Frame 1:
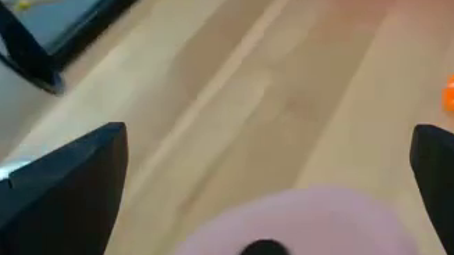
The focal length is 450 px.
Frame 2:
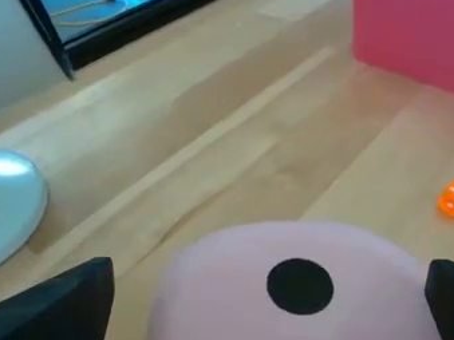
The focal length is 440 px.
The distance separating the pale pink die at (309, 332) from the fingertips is two centimetres.
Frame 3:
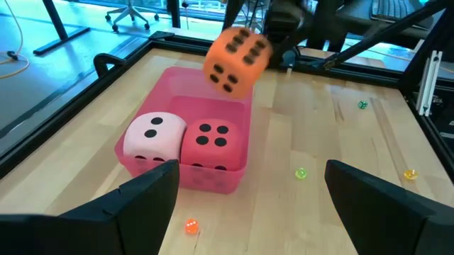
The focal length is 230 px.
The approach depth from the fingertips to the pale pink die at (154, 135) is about twenty centimetres.
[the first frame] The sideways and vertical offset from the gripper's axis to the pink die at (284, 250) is one centimetre right and three centimetres down.
